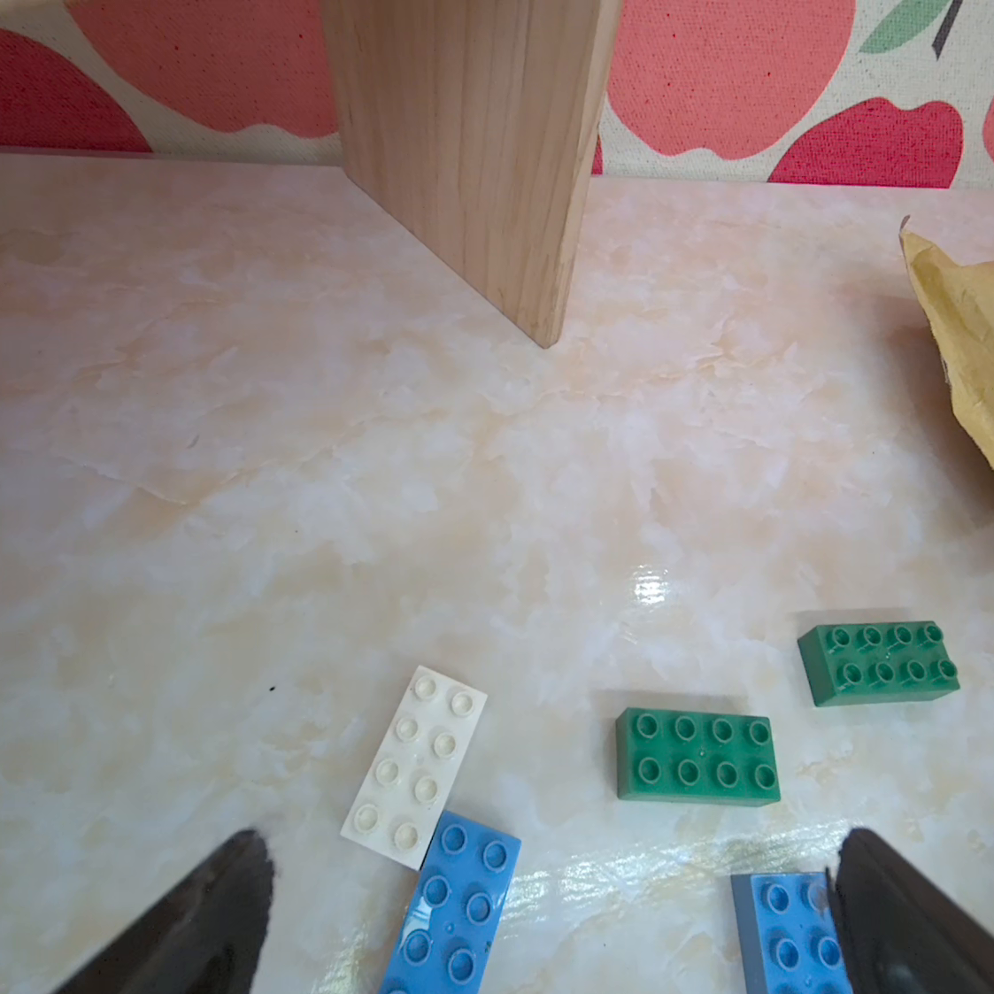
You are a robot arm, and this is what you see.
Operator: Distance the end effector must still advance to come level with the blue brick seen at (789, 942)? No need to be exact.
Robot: About 7 cm
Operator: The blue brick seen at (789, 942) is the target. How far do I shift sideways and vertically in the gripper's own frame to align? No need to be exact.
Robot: Right: 8 cm / down: 14 cm
